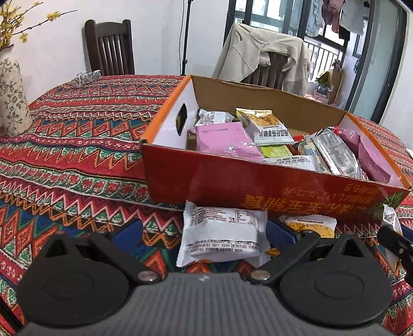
Of the bench @ [77, 154] and pixel [208, 329], the camera is closer to pixel [208, 329].
Of pixel [215, 242] and pixel [138, 169], the camera is closer to pixel [215, 242].
Of pixel [118, 153] and pixel [97, 201], the camera is closer to pixel [97, 201].
Of pixel [96, 256] and pixel [117, 67], the camera is closer to pixel [96, 256].
distance from the bench @ [77, 154] to pixel [138, 169] is roughly 10 centimeters
